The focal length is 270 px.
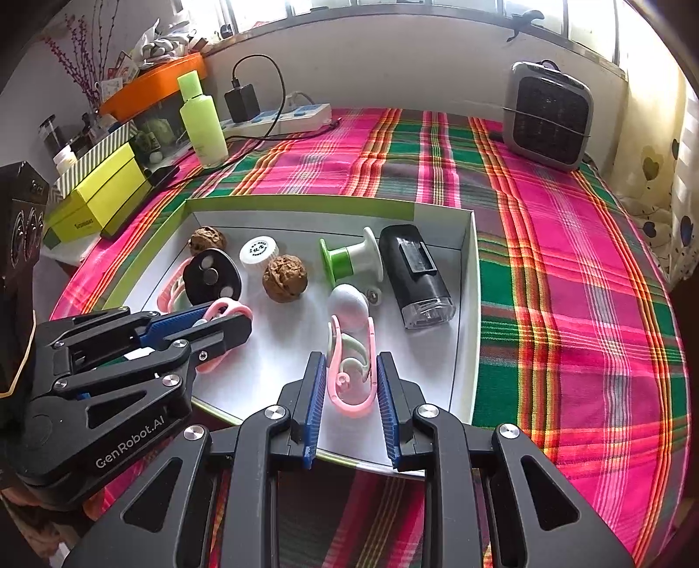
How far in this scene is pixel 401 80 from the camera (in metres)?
0.393

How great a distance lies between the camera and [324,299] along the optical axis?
164mm

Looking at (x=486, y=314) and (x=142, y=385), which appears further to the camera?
(x=486, y=314)

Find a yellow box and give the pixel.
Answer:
[101, 197]

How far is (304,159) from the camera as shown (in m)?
0.276

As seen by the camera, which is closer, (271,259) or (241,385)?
(241,385)

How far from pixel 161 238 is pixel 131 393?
0.169 metres

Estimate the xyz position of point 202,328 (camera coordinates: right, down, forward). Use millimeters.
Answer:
(-71, 17, 118)

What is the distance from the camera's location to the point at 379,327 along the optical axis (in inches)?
5.84

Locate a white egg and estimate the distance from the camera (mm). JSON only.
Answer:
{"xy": [346, 300], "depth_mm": 133}

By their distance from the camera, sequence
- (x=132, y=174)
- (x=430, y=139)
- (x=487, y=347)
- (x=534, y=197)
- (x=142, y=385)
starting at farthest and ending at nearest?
1. (x=132, y=174)
2. (x=430, y=139)
3. (x=534, y=197)
4. (x=487, y=347)
5. (x=142, y=385)

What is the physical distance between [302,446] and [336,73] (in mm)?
598

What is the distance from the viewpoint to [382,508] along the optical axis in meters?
0.094

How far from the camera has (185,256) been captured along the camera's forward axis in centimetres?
20.9

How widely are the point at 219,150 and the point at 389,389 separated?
1.261ft

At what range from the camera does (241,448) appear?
0.199 feet

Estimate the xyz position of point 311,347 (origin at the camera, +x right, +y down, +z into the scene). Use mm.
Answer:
(-20, 30, 147)

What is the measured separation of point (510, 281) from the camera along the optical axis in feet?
0.513

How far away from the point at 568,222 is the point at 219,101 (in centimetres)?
74.2
